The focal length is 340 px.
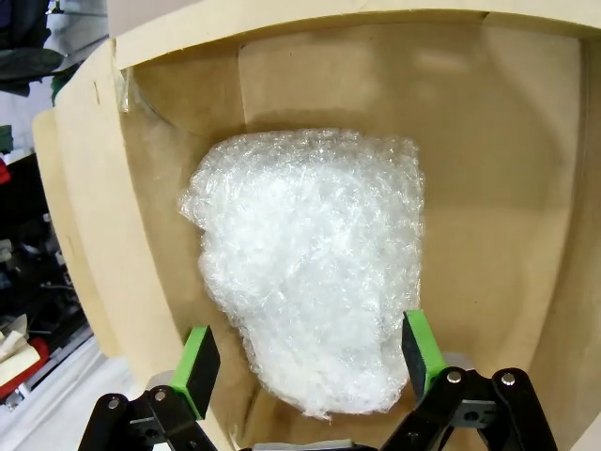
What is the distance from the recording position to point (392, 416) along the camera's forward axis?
204mm

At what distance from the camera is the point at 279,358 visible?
0.156 m

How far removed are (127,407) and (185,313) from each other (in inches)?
2.35

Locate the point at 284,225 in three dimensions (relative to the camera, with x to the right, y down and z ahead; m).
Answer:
(-0.006, -0.002, 0.118)

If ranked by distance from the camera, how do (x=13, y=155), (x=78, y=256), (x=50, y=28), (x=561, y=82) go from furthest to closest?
1. (x=13, y=155)
2. (x=50, y=28)
3. (x=78, y=256)
4. (x=561, y=82)

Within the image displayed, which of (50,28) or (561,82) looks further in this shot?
(50,28)

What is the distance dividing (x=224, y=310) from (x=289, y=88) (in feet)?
0.370

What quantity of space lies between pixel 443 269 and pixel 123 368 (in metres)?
1.434

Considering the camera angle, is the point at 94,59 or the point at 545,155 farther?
the point at 545,155

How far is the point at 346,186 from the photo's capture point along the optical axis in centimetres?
11.6

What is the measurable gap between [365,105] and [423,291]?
0.350 feet

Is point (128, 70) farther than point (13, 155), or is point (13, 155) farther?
point (13, 155)

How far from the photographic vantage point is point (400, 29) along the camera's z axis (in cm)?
13.5

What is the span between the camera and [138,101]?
106 millimetres

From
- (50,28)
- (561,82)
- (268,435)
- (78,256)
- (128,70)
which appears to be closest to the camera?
(128,70)

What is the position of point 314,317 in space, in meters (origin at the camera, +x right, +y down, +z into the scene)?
(0.005, 0.035, 0.135)

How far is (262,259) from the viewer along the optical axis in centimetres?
12.3

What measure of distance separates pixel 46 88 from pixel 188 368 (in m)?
1.861

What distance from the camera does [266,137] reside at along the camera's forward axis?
133 millimetres

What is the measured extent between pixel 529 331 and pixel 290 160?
17.7 centimetres

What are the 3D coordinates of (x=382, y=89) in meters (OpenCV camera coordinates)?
(0.038, -0.067, 0.150)

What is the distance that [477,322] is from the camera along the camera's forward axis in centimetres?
18.1

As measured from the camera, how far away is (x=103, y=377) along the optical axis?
1161 millimetres
